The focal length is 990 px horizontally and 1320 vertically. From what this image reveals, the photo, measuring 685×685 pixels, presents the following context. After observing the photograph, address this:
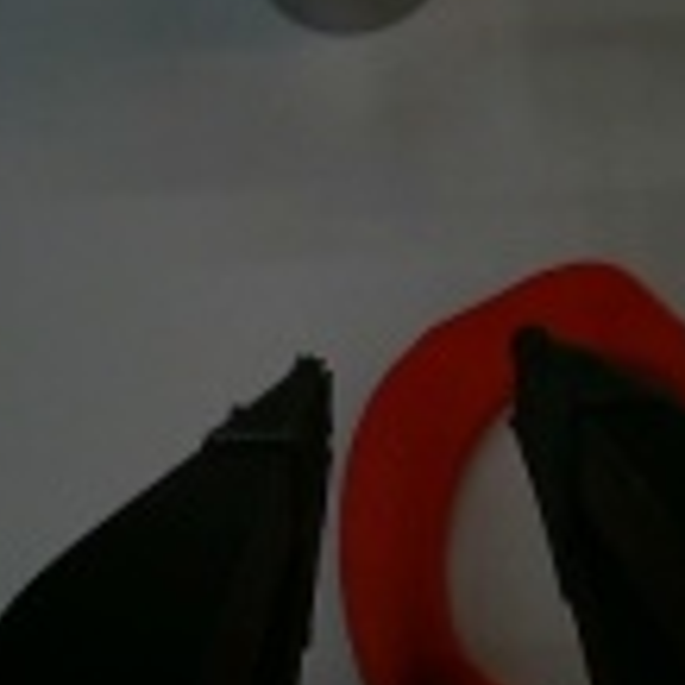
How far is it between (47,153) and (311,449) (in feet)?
0.576

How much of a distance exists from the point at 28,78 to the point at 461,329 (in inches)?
5.58

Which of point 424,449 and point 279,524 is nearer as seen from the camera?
point 279,524

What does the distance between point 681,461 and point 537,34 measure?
0.189 m

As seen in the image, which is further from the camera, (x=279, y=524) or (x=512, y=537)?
(x=512, y=537)

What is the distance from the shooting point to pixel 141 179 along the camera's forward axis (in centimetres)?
27.1

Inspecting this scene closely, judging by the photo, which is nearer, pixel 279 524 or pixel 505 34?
pixel 279 524

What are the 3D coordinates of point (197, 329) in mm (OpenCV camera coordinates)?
(-36, -3, 253)

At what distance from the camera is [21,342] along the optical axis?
25.8 cm

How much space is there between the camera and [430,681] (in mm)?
213

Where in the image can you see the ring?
[549,587]

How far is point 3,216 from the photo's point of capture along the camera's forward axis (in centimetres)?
27.3

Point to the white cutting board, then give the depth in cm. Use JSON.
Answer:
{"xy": [141, 179], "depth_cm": 27.1}

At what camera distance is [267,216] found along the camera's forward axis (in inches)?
10.30

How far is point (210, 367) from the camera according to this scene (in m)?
0.249

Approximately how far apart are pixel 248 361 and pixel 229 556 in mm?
157

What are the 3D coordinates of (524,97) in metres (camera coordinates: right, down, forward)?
(0.050, -0.050, 0.264)

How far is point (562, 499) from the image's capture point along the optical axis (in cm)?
12.6

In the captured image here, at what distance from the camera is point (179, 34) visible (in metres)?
0.287
